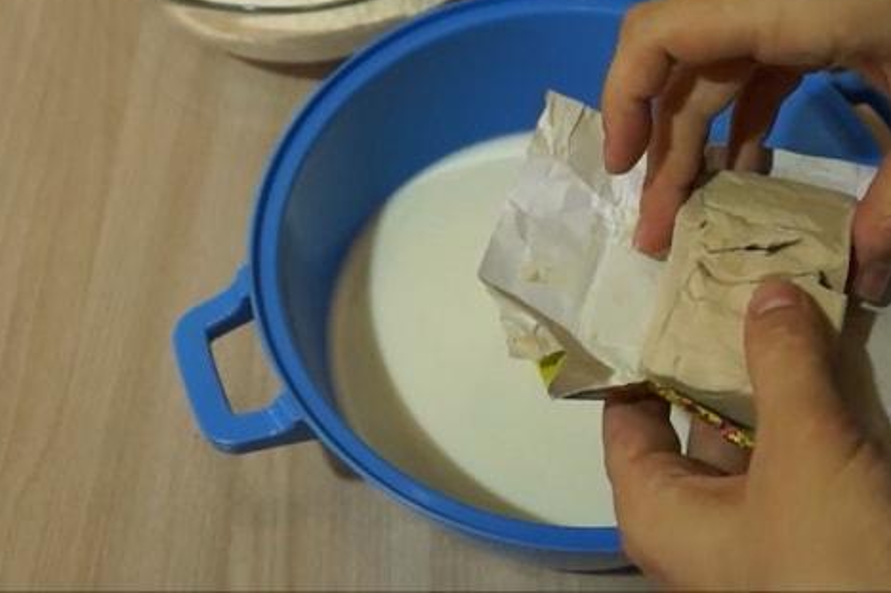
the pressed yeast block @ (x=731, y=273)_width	1.8 inches
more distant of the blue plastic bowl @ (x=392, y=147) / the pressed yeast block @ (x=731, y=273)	the blue plastic bowl
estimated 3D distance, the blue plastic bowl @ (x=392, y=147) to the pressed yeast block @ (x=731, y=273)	5.8 inches
